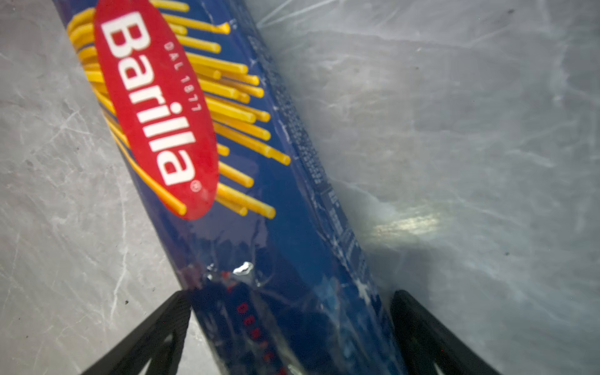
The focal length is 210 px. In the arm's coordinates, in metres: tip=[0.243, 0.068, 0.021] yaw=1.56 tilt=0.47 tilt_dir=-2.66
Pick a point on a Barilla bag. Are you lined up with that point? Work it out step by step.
Barilla bag: at (238, 196)
Where the gripper would land: (301, 287)
Gap right in the image ≈ -0.014 m
Gap up in the image ≈ 0.048 m
Image right, in the arm's axes = (cos(yaw), sin(yaw)) = (cos(1.56), sin(1.56)) = (0.011, 1.000)
Image up, in the arm's axes = (-sin(yaw), cos(yaw)) = (-1.000, 0.011)
Move = gap right * image right + gap up * image up = -0.014 * (0.011, 1.000) + 0.048 * (-1.000, 0.011) = (-0.048, -0.013) m
Goal = tip + move = (0.243, 0.068) + (-0.048, -0.013) = (0.195, 0.055) m
Length of the move = sqrt((-0.048)^2 + (-0.013)^2) = 0.050 m
Lined up (within 0.02 m)? 0.050 >= 0.02, so no
